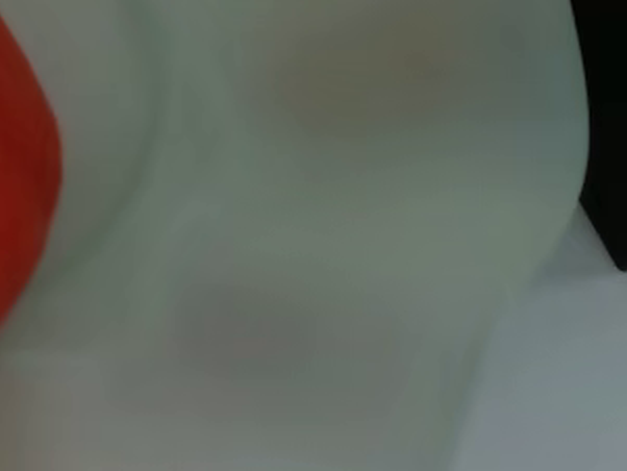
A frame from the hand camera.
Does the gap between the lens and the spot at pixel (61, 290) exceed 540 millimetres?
No
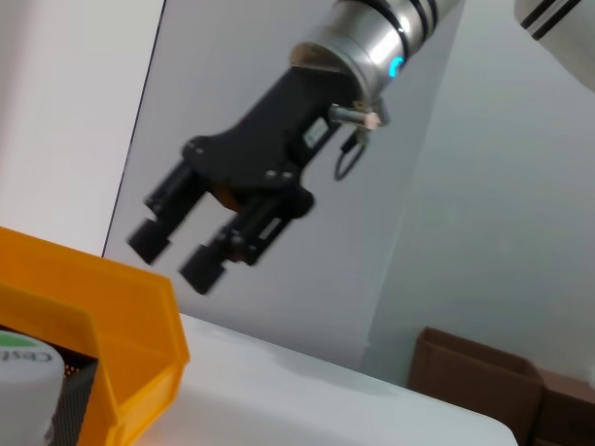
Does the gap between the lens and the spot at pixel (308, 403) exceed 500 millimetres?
Yes
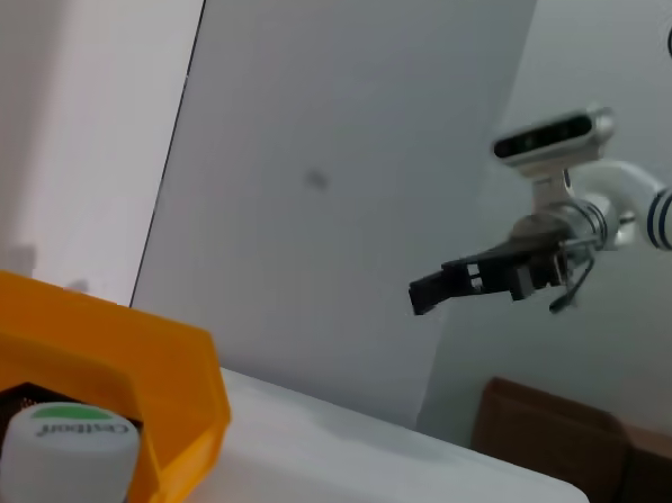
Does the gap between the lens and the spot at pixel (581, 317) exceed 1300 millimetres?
Yes
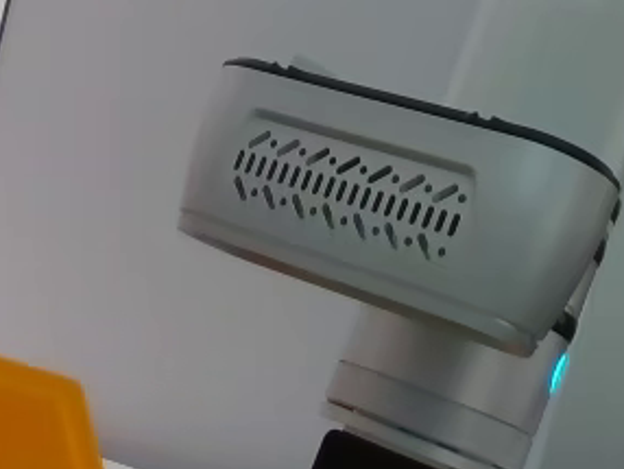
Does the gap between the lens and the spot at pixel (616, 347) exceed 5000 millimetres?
No
